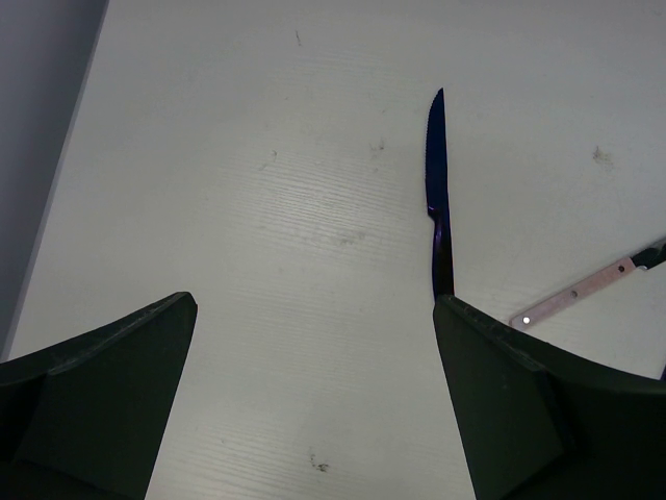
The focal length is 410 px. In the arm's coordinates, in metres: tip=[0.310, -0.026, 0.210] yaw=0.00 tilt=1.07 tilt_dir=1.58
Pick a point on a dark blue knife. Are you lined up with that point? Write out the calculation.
Dark blue knife: pixel (435, 138)
Where the gripper would land, going straight down: (325, 319)
Error right in the picture ≈ 0.096 m
Error up in the picture ≈ 0.159 m
Picture right, in the arm's axes = (cos(yaw), sin(yaw)) = (cos(0.00), sin(0.00)) = (1.000, 0.000)
Picture up, in the arm's axes = (-sin(yaw), cos(yaw)) = (0.000, 1.000)
Move = error right * picture right + error up * picture up = 0.096 * (1.000, 0.000) + 0.159 * (0.000, 1.000) = (0.096, 0.159) m
Goal = tip + move = (0.310, -0.026) + (0.096, 0.159) = (0.406, 0.133) m
Length of the move = sqrt(0.096^2 + 0.159^2) = 0.186 m
Lined up (within 0.02 m)? 0.186 >= 0.02, so no
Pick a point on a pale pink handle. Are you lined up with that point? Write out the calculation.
Pale pink handle: pixel (609, 275)
Where the gripper would land, going straight down: (325, 319)
Error right in the picture ≈ 0.237 m
Error up in the picture ≈ 0.037 m
Picture right, in the arm's axes = (cos(yaw), sin(yaw)) = (cos(0.00), sin(0.00)) = (1.000, 0.000)
Picture up, in the arm's axes = (-sin(yaw), cos(yaw)) = (0.000, 1.000)
Move = error right * picture right + error up * picture up = 0.237 * (1.000, 0.000) + 0.037 * (0.000, 1.000) = (0.237, 0.037) m
Goal = tip + move = (0.310, -0.026) + (0.237, 0.037) = (0.547, 0.011) m
Length of the move = sqrt(0.237^2 + 0.037^2) = 0.240 m
Lined up (within 0.02 m)? 0.240 >= 0.02, so no
